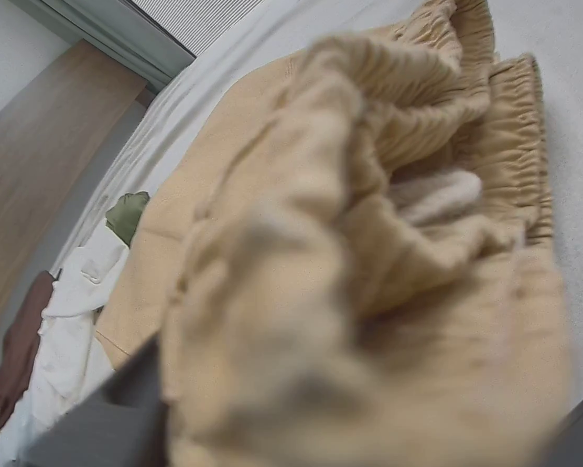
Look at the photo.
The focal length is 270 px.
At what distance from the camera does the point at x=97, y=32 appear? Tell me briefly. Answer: The point at x=97, y=32 is at a depth of 28.5 inches.
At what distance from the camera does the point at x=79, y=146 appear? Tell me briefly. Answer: The point at x=79, y=146 is at a depth of 30.1 inches.
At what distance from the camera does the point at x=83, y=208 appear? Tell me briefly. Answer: The point at x=83, y=208 is at a depth of 31.0 inches.
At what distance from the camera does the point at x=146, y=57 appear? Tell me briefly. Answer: The point at x=146, y=57 is at a depth of 34.6 inches.
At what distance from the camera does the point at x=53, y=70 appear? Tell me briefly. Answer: The point at x=53, y=70 is at a depth of 26.7 inches.
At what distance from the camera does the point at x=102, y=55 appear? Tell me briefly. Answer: The point at x=102, y=55 is at a depth of 33.0 inches.
